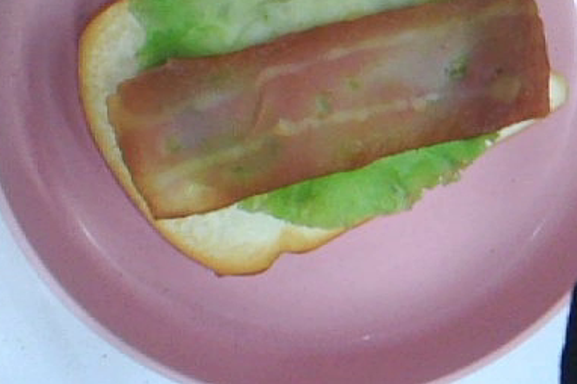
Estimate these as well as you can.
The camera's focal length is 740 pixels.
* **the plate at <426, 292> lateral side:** Right
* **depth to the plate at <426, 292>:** 0.261 meters
